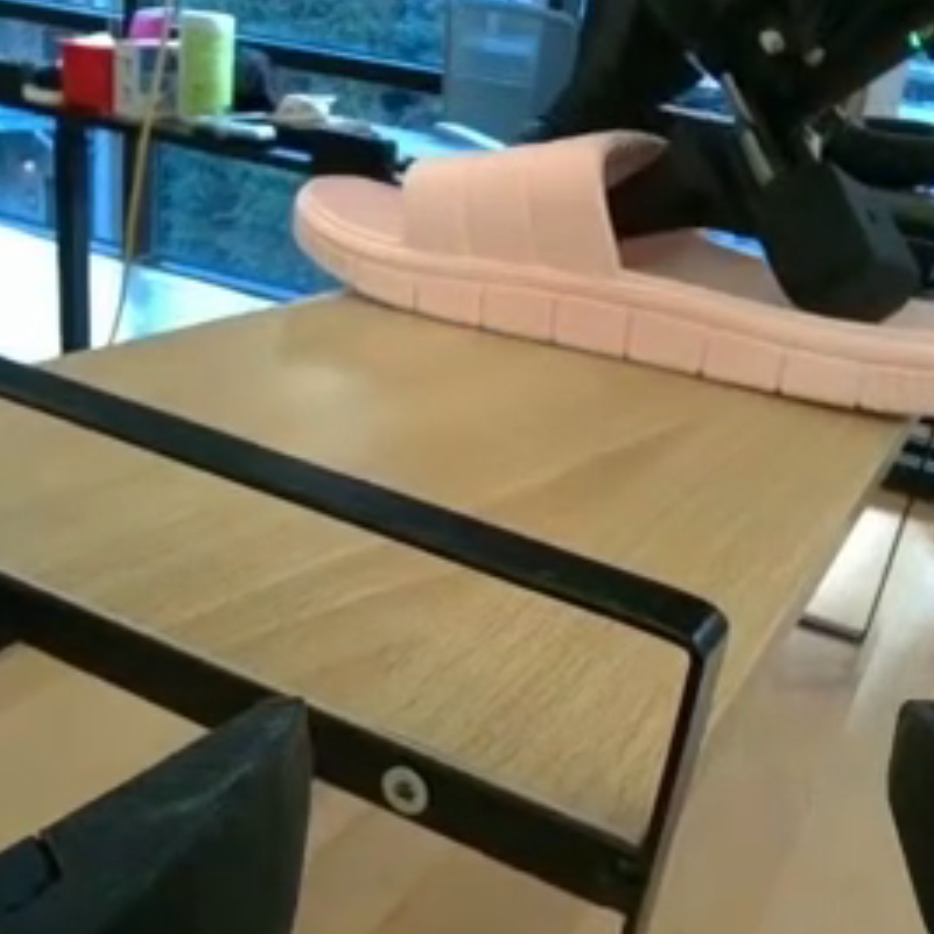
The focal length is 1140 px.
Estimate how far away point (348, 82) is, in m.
3.405
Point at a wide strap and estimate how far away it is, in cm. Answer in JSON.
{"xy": [501, 204], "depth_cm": 35.9}
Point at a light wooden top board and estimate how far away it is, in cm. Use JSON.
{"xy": [138, 526], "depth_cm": 21.1}
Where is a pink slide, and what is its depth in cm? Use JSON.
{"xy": [627, 306], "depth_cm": 34.8}
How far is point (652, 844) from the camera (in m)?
0.146
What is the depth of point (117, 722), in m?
0.390
